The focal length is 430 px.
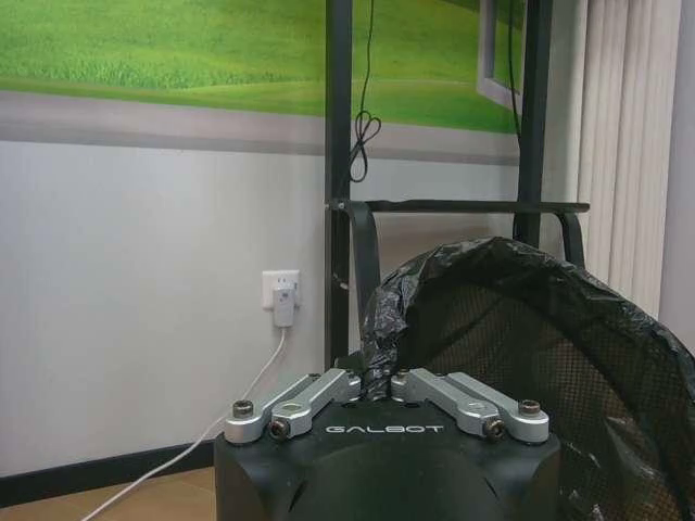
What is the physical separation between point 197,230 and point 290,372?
0.390 metres

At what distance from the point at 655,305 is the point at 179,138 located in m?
1.328

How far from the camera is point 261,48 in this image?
2.935 ft

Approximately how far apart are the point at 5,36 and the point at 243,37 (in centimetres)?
41.0

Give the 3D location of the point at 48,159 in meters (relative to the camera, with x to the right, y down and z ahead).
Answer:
(-0.558, -0.197, 0.780)

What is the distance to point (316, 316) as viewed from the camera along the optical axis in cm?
101.4

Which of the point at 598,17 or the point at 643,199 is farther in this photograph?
the point at 643,199

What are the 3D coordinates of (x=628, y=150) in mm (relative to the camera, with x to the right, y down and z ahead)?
(733, -305, 1118)

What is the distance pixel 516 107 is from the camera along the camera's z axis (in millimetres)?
1051

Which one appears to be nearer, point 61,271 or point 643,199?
point 61,271

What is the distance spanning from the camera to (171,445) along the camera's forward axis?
3.036 feet

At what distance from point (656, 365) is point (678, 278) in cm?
121.8

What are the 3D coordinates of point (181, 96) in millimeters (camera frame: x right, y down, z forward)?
(-338, -341, 850)

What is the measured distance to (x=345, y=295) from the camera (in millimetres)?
877

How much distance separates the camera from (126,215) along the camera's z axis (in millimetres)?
840

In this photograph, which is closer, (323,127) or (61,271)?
(61,271)

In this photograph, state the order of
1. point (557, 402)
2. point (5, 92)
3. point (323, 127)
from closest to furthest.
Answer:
point (557, 402)
point (5, 92)
point (323, 127)

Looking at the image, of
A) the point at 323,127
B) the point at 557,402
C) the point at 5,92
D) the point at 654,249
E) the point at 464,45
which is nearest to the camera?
the point at 557,402

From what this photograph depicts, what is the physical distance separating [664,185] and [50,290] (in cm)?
151.9

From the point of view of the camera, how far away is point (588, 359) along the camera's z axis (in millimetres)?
276

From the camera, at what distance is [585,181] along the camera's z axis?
1.078 m

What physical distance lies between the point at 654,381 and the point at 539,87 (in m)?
0.953

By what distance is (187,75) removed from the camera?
849 mm
